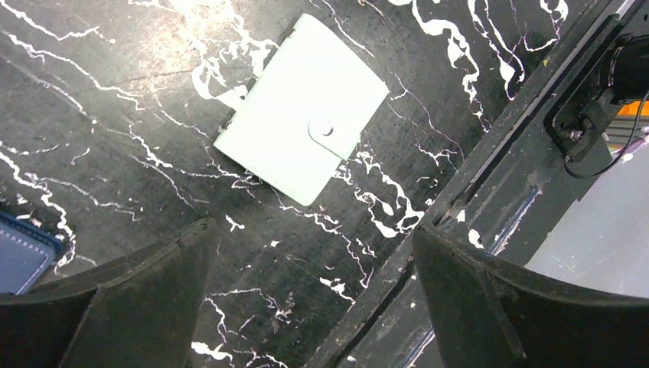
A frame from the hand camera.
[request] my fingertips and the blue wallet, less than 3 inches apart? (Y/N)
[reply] N
